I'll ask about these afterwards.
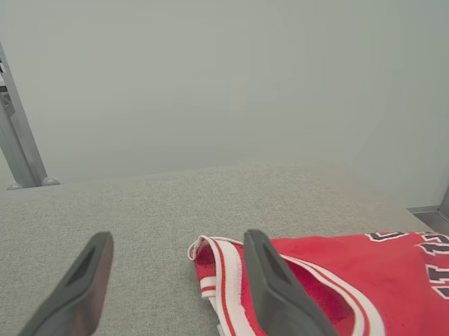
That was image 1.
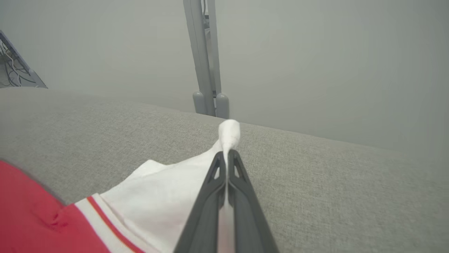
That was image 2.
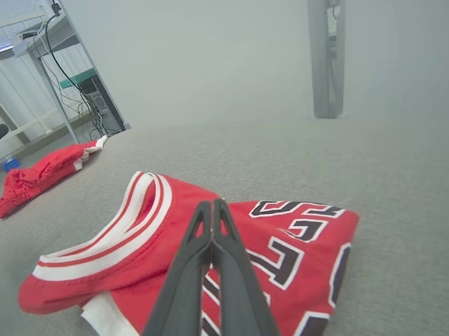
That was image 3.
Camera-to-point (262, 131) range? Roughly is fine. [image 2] 22 cm
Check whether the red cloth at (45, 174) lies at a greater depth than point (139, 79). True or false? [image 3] false
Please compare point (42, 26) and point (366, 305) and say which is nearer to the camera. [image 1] point (366, 305)
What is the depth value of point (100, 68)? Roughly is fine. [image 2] 68 cm
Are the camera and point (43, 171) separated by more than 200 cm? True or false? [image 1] false
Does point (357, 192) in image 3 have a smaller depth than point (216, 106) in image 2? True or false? true
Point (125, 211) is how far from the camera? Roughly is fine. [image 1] 34 cm
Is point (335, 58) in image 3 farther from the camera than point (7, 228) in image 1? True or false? true
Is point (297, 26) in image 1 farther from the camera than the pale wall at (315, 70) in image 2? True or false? true
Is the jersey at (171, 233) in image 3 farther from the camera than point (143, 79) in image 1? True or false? false
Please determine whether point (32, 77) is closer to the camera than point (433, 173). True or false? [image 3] false
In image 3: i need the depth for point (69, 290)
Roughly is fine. 15 cm
